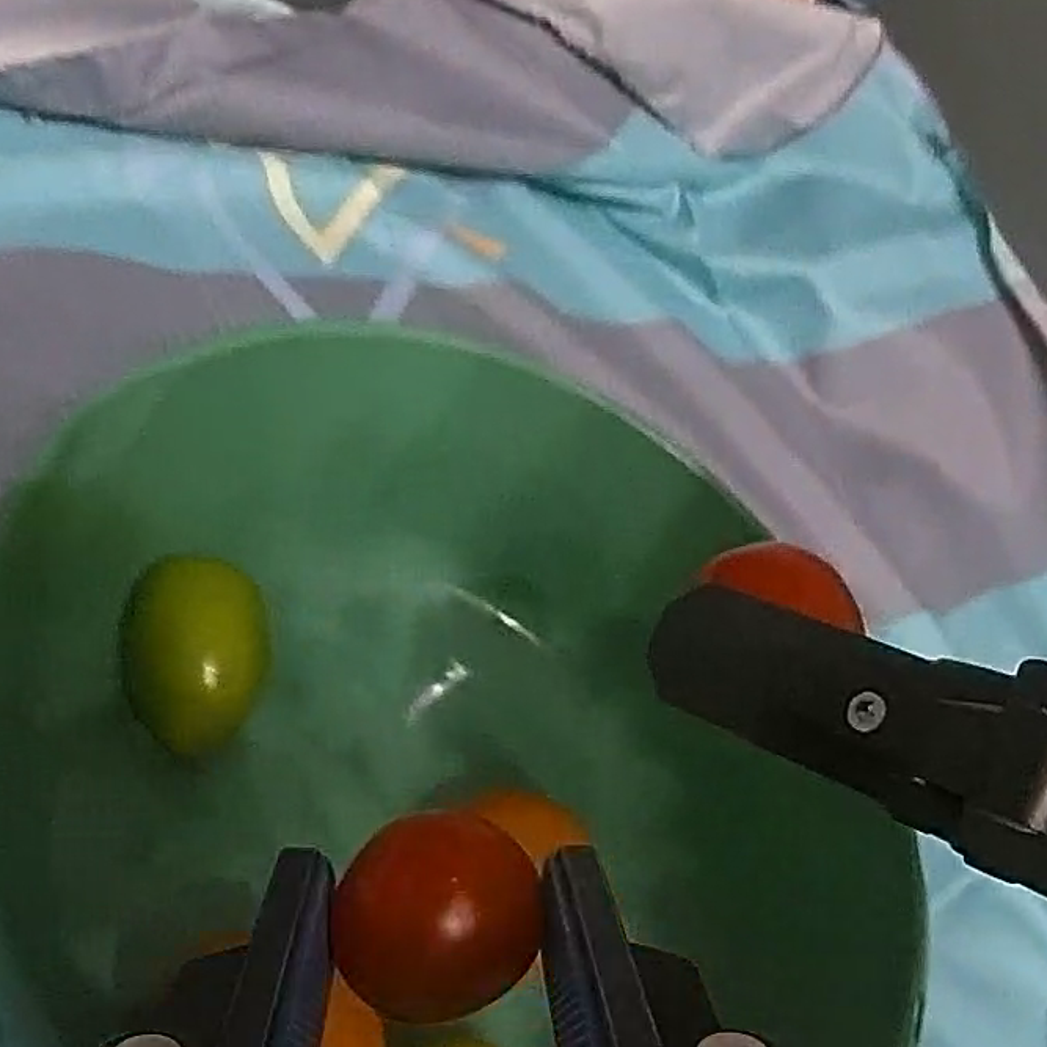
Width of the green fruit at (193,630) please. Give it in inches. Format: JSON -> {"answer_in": 1.3}
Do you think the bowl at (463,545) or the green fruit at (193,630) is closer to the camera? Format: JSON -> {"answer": "green fruit"}
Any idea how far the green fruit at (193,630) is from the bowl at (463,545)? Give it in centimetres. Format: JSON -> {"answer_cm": 8.5}
